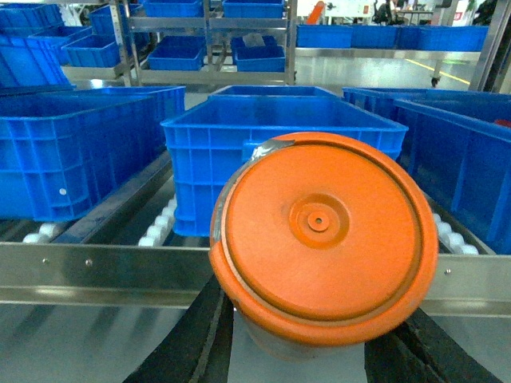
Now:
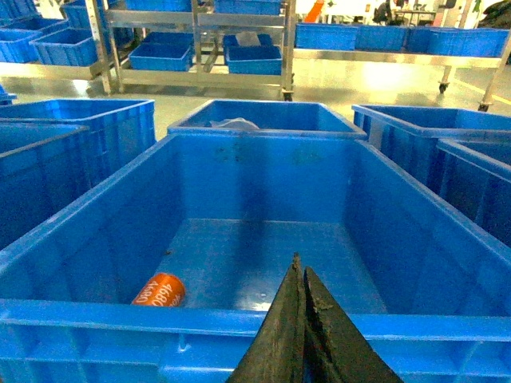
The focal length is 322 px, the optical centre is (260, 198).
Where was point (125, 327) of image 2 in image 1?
[231, 127]
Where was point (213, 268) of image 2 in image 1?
hidden
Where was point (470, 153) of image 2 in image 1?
[409, 103]
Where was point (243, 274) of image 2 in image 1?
hidden
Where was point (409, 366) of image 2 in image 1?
hidden
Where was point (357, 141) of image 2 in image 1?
[337, 100]
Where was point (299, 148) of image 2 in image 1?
[298, 106]
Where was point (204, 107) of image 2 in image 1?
[226, 89]
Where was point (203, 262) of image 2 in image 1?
hidden
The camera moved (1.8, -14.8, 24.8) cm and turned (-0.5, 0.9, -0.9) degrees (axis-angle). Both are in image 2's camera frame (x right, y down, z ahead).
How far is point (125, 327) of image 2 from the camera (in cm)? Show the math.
Match in image 1: (231, 127)
Lens distortion: small
With the camera's turn undone = (231, 127) rotated by (0.5, -0.9, 0.9) degrees = (227, 123)
Disparity in y = 123 − 327 = -204 px
Pixels from centre = 123 − 198 = -75 px
Depth = (focal length × move down − pixels from centre × move ahead) / disparity = (322 × (-14.8) − (-75) × 24.8) / (-204) = (-4765.6 − (-1860)) / (-204) = -2905.6 / (-204) = 14.2 cm
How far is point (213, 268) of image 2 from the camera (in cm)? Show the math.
Match in image 1: hidden, so can't triangulate
Estimated depth ≈ 45.4 cm
